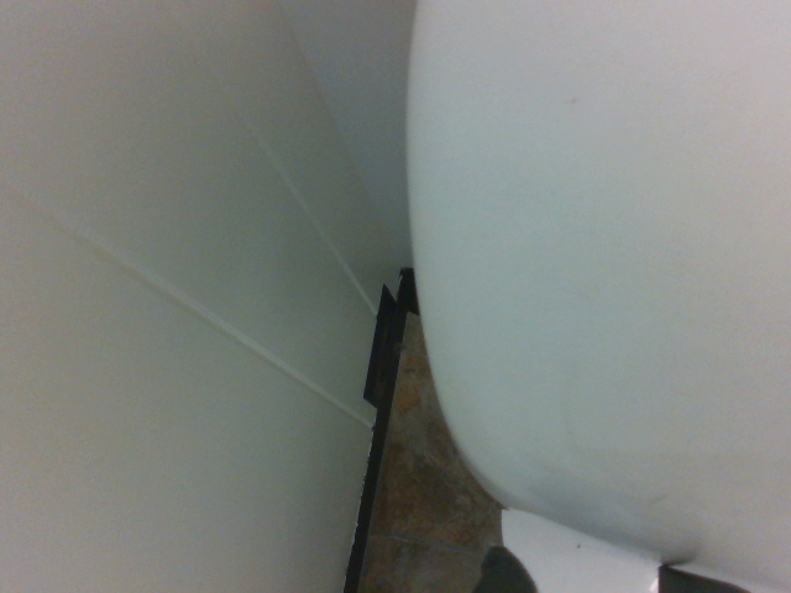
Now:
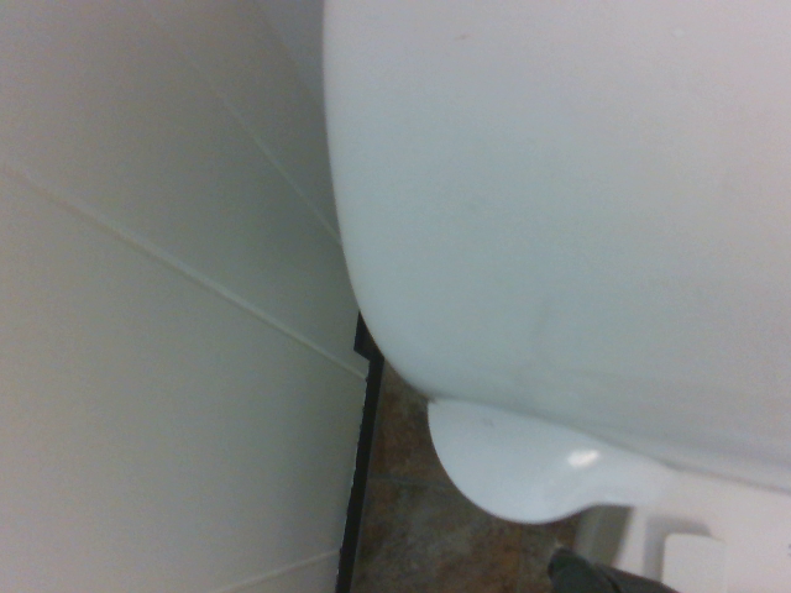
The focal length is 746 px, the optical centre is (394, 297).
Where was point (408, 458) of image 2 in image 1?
[411, 515]
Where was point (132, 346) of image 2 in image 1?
[143, 394]
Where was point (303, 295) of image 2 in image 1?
[317, 341]
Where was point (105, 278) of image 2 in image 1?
[120, 320]
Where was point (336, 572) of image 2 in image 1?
out of view
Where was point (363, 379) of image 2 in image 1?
[370, 429]
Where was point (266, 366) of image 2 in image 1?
[276, 415]
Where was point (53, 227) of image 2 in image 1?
[70, 264]
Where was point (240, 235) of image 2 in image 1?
[260, 277]
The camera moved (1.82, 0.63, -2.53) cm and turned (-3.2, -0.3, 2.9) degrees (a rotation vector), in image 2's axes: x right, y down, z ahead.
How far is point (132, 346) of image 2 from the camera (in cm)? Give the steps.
Same point in image 1: (143, 394)
Lens distortion: small
Without the rotation = (143, 394) rotated by (3.2, 0.3, -2.9) degrees = (153, 364)
Parallax in x = 153 - 132 = 21 px
Pixels from centre = 153 - 394 = -241 px
Depth = (focal length * move right - pixels from centre * move ahead) / parallax = (746 * 1.82 - (-241) * (-2.53)) / 21 = (1357.72 - 609.73) / 21 = 747.99 / 21 = 35.6 cm
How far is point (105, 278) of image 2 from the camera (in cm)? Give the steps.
Same point in image 1: (120, 320)
Lens distortion: small
Without the rotation = (120, 320) rotated by (3.2, 0.3, -2.9) degrees = (125, 292)
Parallax in x = 125 - 105 = 20 px
Pixels from centre = 125 - 394 = -269 px
Depth = (focal length * move right - pixels from centre * move ahead) / parallax = (746 * 1.82 - (-269) * (-2.53)) / 20 = (1357.72 - 680.57) / 20 = 677.15 / 20 = 33.9 cm
